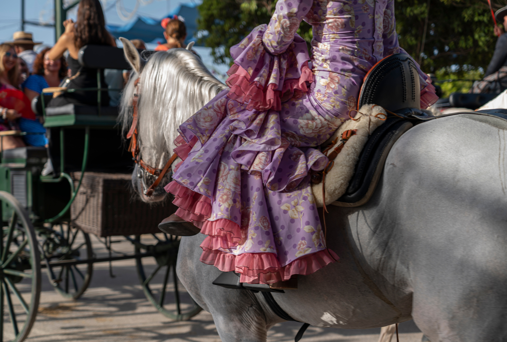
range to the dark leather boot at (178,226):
8.4ft
